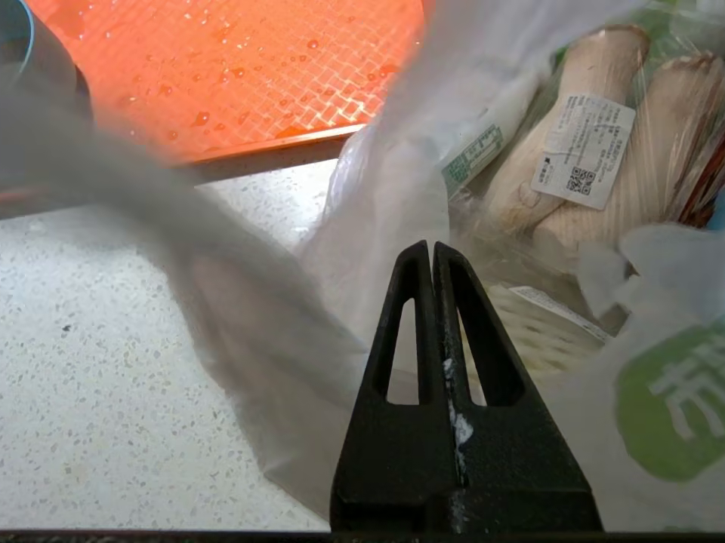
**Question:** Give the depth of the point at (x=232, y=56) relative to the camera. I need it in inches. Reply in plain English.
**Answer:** The distance between the lens and the point at (x=232, y=56) is 14.8 inches.

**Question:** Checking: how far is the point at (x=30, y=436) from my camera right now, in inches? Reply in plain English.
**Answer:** From the lens, the point at (x=30, y=436) is about 12.5 inches away.

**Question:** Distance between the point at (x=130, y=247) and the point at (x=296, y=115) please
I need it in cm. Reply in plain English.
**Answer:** A string stretched from the point at (x=130, y=247) to the point at (x=296, y=115) would measure 14.6 centimetres.

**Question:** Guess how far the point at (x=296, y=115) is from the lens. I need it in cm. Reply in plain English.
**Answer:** The point at (x=296, y=115) has a depth from the camera of 35.0 centimetres.

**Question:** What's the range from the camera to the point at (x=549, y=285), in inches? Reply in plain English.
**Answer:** In this image, the depth of the point at (x=549, y=285) is roughly 10.3 inches.

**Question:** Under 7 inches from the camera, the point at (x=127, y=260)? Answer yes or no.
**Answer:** No

